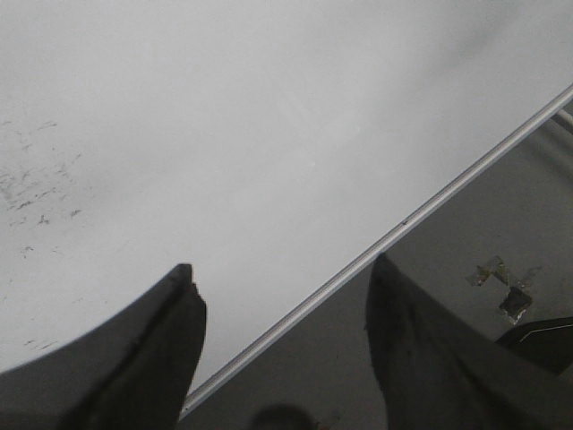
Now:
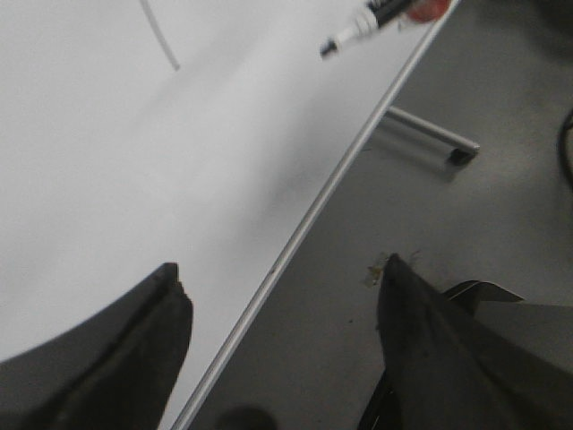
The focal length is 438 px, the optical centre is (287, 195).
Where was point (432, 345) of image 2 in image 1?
on the gripper
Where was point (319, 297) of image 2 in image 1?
[415, 278]
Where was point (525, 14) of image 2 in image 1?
out of view
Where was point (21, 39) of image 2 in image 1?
out of view
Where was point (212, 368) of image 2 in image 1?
[323, 292]
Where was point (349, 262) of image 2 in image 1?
[458, 255]
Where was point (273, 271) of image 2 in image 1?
[404, 225]
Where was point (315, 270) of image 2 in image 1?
[419, 252]
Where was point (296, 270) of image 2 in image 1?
[400, 245]
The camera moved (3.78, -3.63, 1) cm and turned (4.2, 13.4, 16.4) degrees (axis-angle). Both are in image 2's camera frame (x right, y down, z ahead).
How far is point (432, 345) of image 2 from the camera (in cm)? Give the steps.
Match in image 1: it moves with the camera, so can't triangulate
Estimated depth ≈ 8.5 cm
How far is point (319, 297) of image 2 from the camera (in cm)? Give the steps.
Match in image 1: (415, 278)
Lens distortion: small
Without the rotation = (415, 278) rotated by (-4.2, -13.4, -16.4) degrees = (333, 283)
Shift in x = 333 − 319 = 14 px
Pixels from centre = 333 − 287 = 46 px
Depth = (focal length × move right − pixels from centre × move ahead) / shift = (438 × 3.78 − 46 × 1) / 14 = (1655.64 − 46) / 14 = 1609.64 / 14 = 115.0 cm
